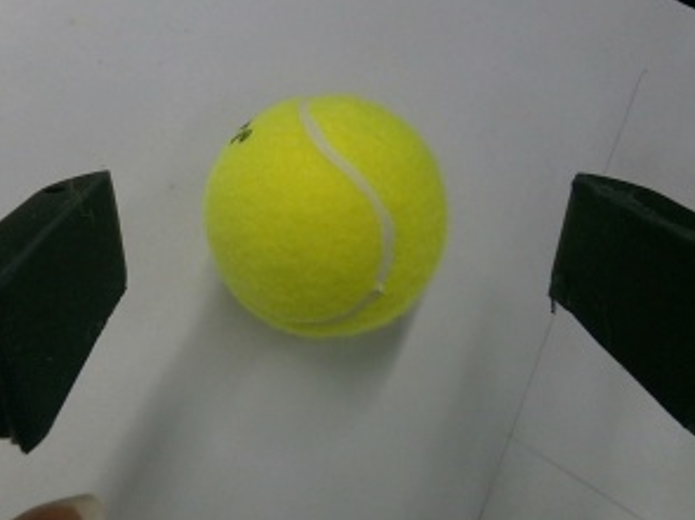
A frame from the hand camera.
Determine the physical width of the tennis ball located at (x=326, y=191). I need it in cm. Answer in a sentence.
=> The span of the tennis ball located at (x=326, y=191) from edge to edge is 6.0 cm.
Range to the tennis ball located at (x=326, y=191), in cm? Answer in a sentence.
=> The estimated depth of the tennis ball located at (x=326, y=191) from the camera is 11.2 cm.
